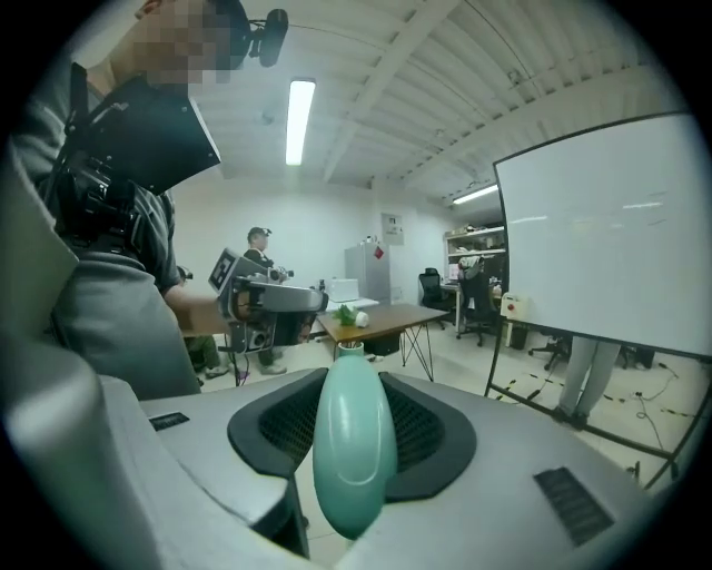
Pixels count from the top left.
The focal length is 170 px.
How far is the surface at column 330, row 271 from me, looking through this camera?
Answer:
332.4 centimeters
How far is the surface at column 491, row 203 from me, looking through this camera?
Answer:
361.5 centimeters
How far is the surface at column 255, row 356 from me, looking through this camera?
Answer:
249.7 centimeters
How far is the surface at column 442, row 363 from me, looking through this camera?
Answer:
206.8 centimeters
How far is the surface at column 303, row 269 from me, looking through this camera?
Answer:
313.1 centimeters
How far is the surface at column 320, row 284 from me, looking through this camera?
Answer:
320.9 centimeters
